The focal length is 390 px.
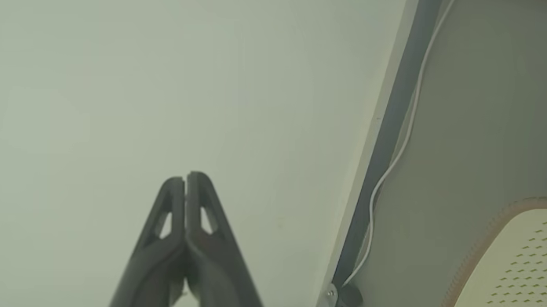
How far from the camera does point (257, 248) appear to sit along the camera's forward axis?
0.922 meters

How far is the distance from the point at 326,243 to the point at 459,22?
550 mm

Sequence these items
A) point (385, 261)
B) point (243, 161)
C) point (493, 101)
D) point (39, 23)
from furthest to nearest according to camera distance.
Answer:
point (385, 261) > point (243, 161) > point (493, 101) > point (39, 23)

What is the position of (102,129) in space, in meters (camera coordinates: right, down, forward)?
(-0.308, -0.045, 0.647)

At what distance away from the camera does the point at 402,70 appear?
78.9 cm

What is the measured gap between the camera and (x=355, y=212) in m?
0.946

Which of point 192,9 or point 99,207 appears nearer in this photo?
point 192,9

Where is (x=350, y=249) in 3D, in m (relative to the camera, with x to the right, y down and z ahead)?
(0.179, 0.233, 1.005)

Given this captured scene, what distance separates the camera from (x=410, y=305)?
33.14 inches

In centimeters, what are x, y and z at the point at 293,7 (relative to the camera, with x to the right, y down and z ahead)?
(2.9, -24.6, 66.2)

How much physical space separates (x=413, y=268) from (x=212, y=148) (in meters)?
0.462

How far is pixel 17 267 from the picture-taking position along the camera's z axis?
730 mm

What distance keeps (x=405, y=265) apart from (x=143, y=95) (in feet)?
2.049

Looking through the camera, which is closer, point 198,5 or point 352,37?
point 198,5

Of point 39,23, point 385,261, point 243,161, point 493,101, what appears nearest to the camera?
point 39,23

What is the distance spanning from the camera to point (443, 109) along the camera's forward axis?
0.751 m

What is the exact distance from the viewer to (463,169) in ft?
2.332

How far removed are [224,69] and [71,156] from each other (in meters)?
0.324

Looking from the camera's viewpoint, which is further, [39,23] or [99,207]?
[99,207]

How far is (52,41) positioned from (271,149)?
1.489 feet

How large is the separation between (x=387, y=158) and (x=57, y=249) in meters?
0.728

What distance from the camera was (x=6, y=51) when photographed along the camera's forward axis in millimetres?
523

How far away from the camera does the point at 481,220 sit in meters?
0.679
